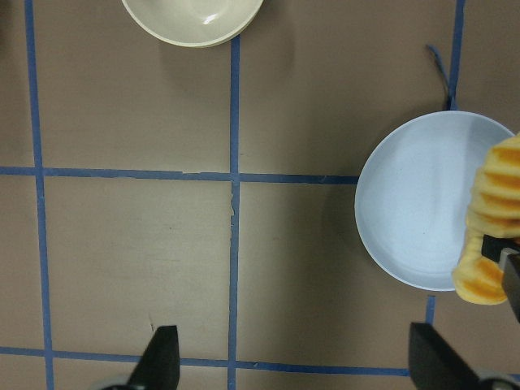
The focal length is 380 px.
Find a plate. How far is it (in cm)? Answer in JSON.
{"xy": [416, 179], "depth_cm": 43.4}
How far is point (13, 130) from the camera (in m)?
0.450
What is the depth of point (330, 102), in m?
0.428
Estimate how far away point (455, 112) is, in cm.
39.6
